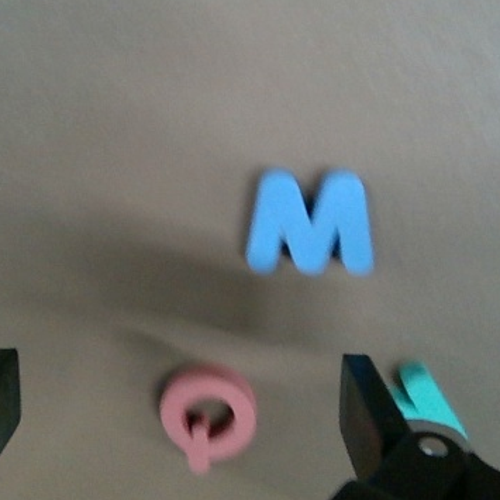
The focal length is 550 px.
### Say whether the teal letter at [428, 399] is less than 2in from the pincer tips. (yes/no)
no

